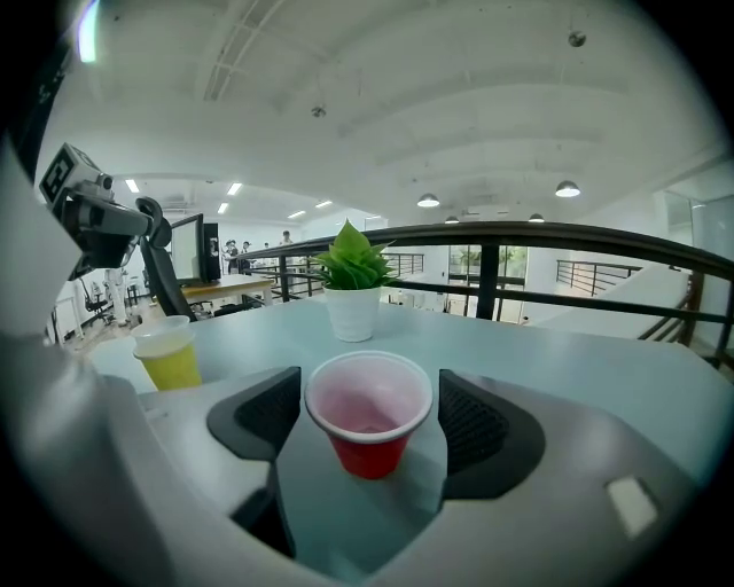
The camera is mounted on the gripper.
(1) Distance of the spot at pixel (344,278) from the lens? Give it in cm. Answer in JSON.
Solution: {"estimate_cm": 30.1}
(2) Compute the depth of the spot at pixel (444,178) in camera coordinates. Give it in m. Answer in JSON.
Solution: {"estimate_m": 4.355}
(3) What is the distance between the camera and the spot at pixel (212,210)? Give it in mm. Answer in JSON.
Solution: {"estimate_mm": 4543}
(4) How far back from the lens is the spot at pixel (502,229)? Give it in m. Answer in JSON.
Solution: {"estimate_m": 0.454}
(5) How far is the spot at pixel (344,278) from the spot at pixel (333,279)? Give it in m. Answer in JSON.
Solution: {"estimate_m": 0.026}
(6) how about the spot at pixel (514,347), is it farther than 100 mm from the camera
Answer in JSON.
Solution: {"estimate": true}
